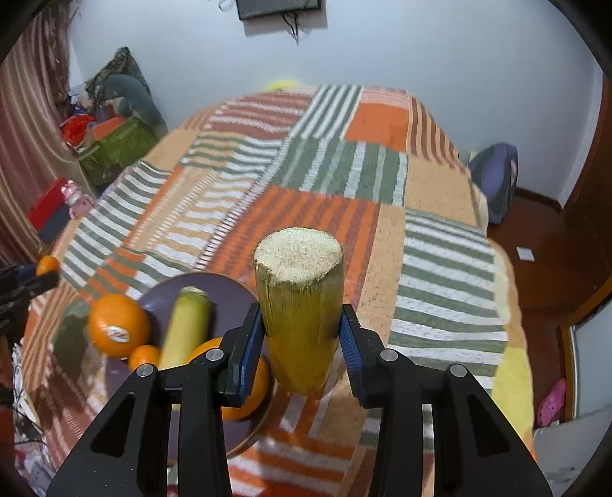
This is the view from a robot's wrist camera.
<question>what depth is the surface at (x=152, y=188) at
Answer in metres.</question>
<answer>Approximately 0.382 m.</answer>
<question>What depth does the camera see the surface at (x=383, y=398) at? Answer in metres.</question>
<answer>Approximately 0.063 m.</answer>
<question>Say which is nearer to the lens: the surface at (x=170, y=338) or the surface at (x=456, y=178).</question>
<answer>The surface at (x=170, y=338).</answer>
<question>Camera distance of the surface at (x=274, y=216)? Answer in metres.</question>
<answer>Approximately 0.302 m.</answer>
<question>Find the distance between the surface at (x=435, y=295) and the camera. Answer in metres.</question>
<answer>Approximately 0.206 m.</answer>
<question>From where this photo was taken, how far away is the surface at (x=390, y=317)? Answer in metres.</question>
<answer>Approximately 0.198 m.</answer>
